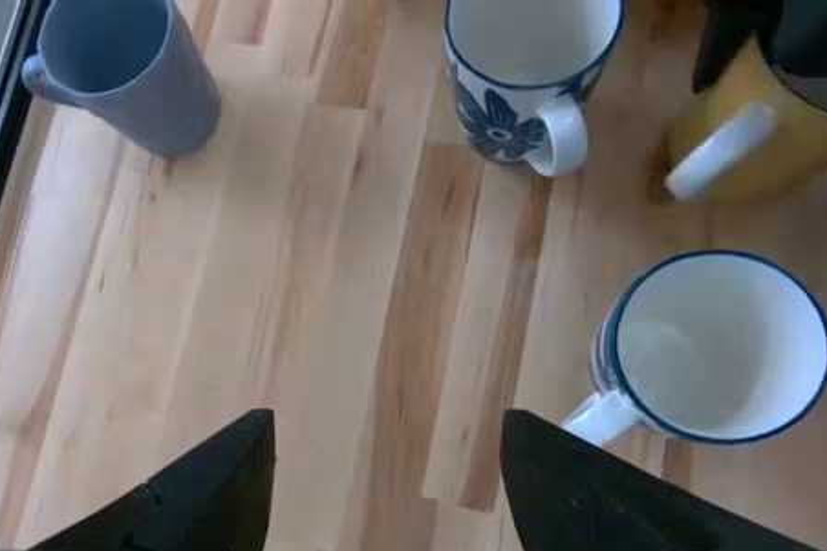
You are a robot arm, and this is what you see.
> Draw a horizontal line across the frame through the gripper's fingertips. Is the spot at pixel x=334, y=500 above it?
No.
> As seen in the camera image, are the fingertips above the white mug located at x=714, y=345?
No.
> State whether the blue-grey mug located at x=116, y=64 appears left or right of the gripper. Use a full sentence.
The lateral correction needed for the blue-grey mug located at x=116, y=64 is to the left.
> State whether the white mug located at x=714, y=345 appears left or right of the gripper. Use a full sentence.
The lateral correction needed for the white mug located at x=714, y=345 is to the right.
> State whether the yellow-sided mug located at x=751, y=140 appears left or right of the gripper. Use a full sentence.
The lateral correction needed for the yellow-sided mug located at x=751, y=140 is to the right.
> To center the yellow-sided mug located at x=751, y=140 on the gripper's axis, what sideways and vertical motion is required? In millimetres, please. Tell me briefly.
Move 182 millimetres right and 47 millimetres up.
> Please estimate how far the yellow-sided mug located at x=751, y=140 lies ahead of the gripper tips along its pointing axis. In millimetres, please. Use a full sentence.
In the pointing direction, the distance still to close between the jaws and the yellow-sided mug located at x=751, y=140 is 196 millimetres.
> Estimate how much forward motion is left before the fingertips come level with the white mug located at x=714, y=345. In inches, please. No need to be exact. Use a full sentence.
For the fingertips to be even with the white mug located at x=714, y=345, the arm must advance 8 inches.
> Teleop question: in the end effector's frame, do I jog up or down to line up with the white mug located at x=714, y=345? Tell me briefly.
Move down.
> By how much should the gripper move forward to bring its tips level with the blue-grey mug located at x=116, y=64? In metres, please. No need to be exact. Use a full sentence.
Along the tool axis, the blue-grey mug located at x=116, y=64 sits beyond the tool tip by 0.34 metres.
